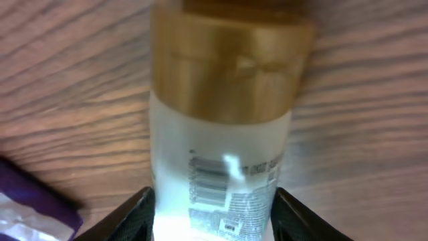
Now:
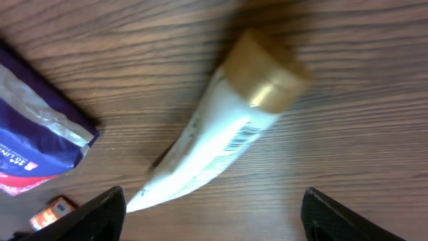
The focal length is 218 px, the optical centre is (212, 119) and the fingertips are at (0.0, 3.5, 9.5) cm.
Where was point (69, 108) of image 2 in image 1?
[41, 195]
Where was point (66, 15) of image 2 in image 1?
[26, 87]
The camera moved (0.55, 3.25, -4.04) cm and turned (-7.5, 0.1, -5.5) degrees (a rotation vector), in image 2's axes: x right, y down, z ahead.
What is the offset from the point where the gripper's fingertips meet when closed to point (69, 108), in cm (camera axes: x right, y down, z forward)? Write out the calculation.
In image 1: (41, 195)
Lens distortion: small
With the camera's turn undone = (41, 195) rotated by (7.5, -0.1, 5.5) degrees = (41, 148)
Parallax in y = 148 − 108 = 40 px
Pixels from centre = 148 − 119 = 29 px
Depth = (focal length × move down − pixels from centre × move ahead) ÷ parallax = (218 × 3.25 − 29 × (-4.04)) ÷ 40 = (708.5 − (-117.16)) ÷ 40 = 825.66 ÷ 40 = 20.6 cm
Right of the camera ≈ -13.7 cm
Down from the camera ≈ -1.1 cm
From the fingertips = (right, down, depth) − fingertips = (-13.7, -1.1, 20.6) − (0.0, 3.5, 9.5) = (-13.7, -4.6, 11.1) cm
If I closed now, would that point be between the fingertips? no
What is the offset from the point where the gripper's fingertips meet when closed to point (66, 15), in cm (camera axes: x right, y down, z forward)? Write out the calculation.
In image 1: (26, 87)
Lens distortion: small
With the camera's turn undone = (26, 87) rotated by (7.5, -0.1, 5.5) degrees = (24, 38)
Parallax in x = 24 − 66 = -42 px
Pixels from centre = 24 − 212 = -188 px
Depth = (focal length × move right − pixels from centre × move ahead) ÷ parallax = (218 × 0.55 − (-188) × (-4.04)) ÷ (-42) = (119.9 − 759.52) ÷ (-42) = -639.62 ÷ (-42) = 15.2 cm
Right of the camera ≈ -10.3 cm
Down from the camera ≈ -7.4 cm
From the fingertips = (right, down, depth) − fingertips = (-10.3, -7.4, 15.2) − (0.0, 3.5, 9.5) = (-10.3, -10.9, 5.7) cm
If I closed now, would that point be between the fingertips? no
